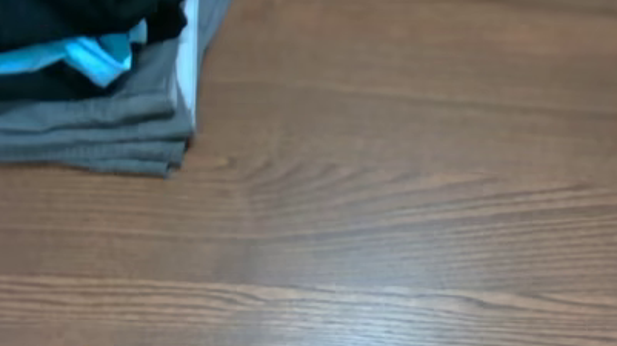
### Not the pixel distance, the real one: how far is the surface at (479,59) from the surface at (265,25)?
About 9.6 in.

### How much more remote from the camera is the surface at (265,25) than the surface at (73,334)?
About 6.6 in.

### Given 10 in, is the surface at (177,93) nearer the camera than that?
No.

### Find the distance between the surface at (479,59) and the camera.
About 22.5 in.

